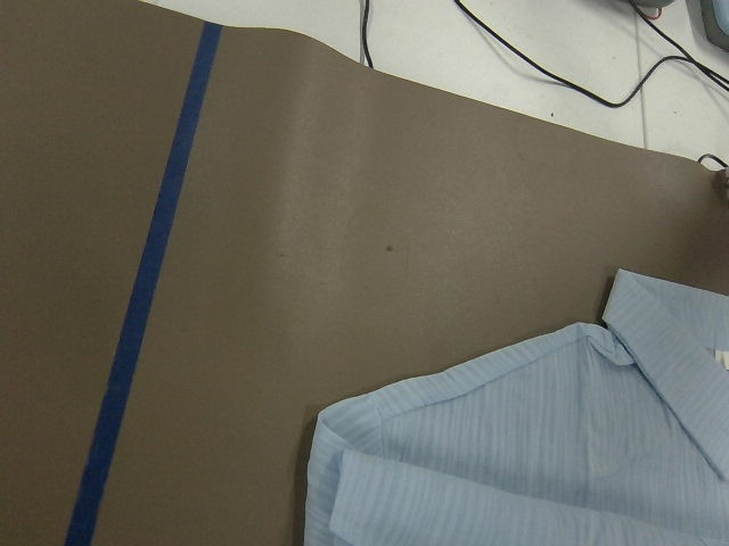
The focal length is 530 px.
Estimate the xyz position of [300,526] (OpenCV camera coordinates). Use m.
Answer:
(-0.030, 0.115, 0.244)

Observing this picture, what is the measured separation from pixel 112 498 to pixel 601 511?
0.814ft

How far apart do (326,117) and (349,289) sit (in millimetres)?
105

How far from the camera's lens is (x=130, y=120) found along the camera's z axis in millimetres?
278

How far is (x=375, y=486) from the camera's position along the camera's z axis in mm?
257

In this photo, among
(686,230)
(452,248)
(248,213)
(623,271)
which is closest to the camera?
(248,213)

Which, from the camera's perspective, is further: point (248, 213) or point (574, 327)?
point (574, 327)

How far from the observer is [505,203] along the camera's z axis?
13.05 inches

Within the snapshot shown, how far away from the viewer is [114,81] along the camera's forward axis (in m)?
0.28

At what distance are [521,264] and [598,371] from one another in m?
0.08

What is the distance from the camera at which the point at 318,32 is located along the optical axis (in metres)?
0.46

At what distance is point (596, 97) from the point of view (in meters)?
0.53

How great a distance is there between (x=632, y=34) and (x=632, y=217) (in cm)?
33.5

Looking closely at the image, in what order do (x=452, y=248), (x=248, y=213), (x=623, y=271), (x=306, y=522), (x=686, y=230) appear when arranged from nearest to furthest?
(x=306, y=522) < (x=248, y=213) < (x=452, y=248) < (x=623, y=271) < (x=686, y=230)

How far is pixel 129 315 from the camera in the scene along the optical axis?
0.25 meters

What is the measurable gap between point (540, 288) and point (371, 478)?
0.15 m

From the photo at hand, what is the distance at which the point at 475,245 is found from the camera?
316 millimetres

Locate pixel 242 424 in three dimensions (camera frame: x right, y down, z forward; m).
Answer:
(-0.058, 0.070, 0.250)

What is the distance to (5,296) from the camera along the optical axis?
23.7 cm

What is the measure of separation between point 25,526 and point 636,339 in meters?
0.33

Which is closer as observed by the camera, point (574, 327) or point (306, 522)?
point (306, 522)

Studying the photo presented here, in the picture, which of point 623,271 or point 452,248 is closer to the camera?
point 452,248

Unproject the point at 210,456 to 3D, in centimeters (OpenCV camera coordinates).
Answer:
(-7.1, 8.3, 24.2)
